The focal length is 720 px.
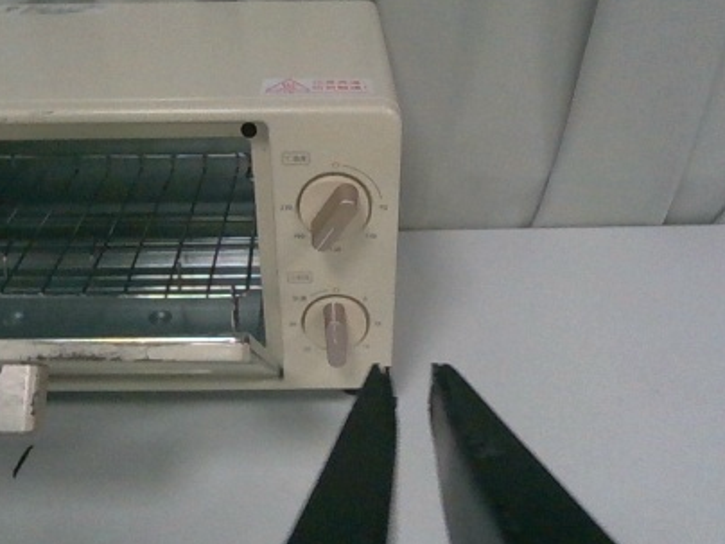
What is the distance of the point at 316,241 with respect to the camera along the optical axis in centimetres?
35.0

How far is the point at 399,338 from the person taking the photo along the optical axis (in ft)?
1.67

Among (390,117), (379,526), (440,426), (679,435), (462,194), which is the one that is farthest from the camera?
(462,194)

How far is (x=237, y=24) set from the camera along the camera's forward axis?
0.43 meters

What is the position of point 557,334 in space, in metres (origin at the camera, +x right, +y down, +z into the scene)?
(0.138, 0.044, 0.519)

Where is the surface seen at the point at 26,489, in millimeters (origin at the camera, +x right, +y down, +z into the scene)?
(-185, 119, 391)

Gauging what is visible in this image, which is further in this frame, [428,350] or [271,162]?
[428,350]

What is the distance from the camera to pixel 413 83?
0.53m

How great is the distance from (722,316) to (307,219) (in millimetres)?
353

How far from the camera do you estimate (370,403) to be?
0.295 ft

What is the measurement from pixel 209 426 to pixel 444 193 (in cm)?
28.3

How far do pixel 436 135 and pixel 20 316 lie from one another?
13.06 inches

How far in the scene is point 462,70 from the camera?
53.2cm

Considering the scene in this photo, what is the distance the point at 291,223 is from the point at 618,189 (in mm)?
353

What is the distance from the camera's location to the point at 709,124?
0.57 metres

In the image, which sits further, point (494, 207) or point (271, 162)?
point (494, 207)

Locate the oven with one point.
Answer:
(72,67)

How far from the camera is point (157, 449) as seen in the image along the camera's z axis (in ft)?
1.37
